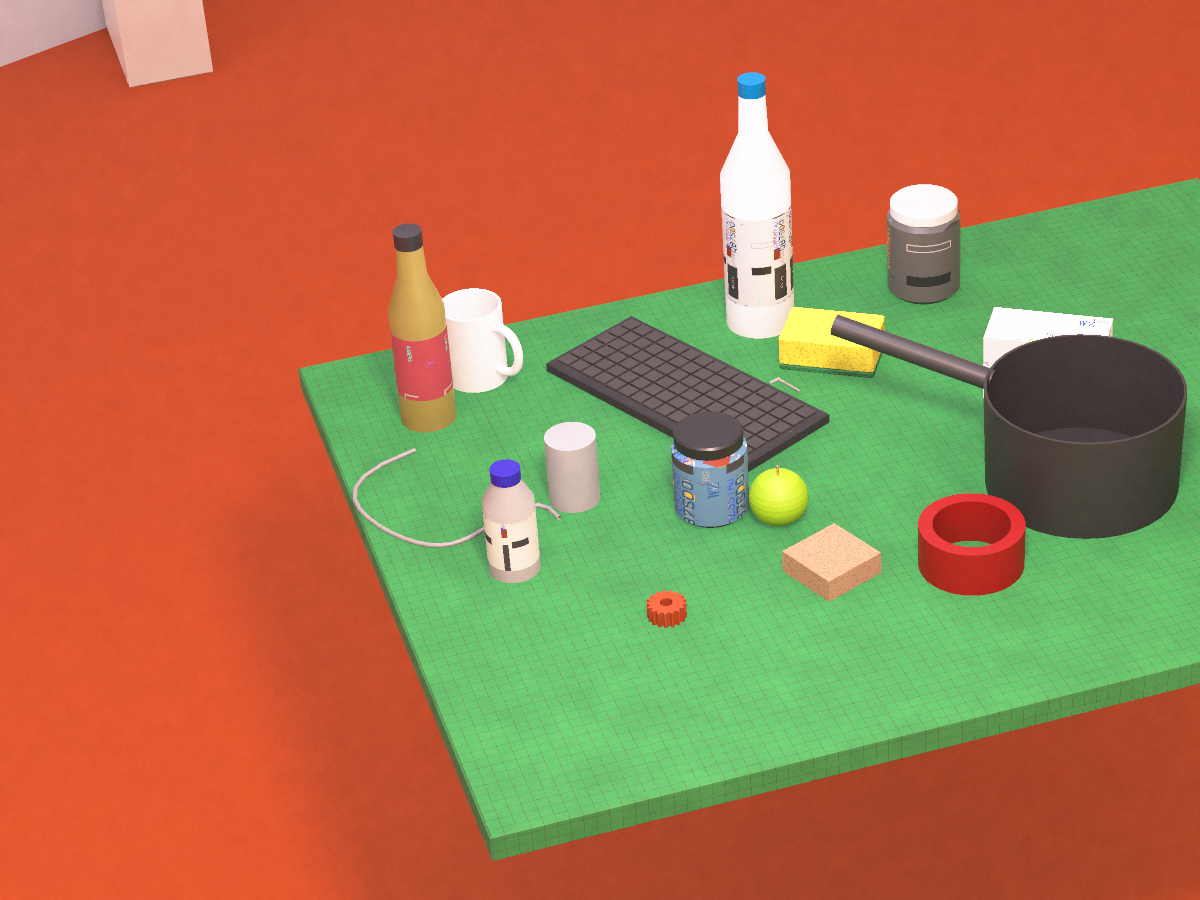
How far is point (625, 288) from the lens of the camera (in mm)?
4510

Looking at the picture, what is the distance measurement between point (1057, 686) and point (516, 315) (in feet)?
6.32

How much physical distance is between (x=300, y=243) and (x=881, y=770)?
5.256 ft

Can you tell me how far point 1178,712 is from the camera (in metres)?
3.58

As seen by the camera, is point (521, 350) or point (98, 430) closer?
point (521, 350)

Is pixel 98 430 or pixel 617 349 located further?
pixel 98 430

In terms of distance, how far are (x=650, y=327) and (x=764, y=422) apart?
237 millimetres

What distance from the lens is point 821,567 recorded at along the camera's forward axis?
9.190 ft

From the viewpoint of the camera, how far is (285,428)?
167.05 inches

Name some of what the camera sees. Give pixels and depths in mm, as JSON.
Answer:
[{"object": "cylinder", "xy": [572, 467], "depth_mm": 2916}, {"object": "pot", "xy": [1071, 408], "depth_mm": 2997}]

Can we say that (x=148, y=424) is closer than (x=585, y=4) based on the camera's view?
Yes

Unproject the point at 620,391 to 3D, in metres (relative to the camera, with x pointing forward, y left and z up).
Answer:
(3.098, -0.022, 0.063)

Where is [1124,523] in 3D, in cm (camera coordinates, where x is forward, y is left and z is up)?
(284.9, -51.7, -7.2)

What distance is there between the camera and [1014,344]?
119.02 inches

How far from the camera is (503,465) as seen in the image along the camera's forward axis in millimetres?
2812

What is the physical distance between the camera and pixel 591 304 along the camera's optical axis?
4.48 meters

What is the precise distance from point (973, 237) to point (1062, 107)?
5.357 ft

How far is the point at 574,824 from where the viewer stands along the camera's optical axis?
256.9 cm
